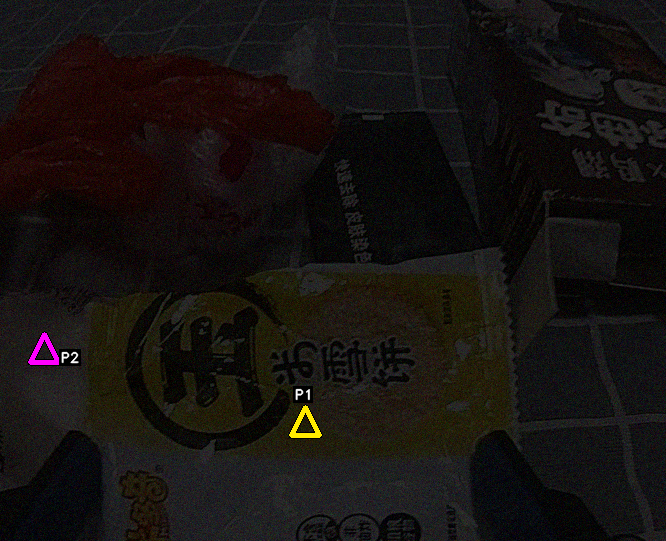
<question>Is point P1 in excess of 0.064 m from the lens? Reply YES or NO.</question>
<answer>YES</answer>
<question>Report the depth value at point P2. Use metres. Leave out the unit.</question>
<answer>0.113</answer>
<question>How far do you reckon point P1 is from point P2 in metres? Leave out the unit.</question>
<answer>0.065</answer>
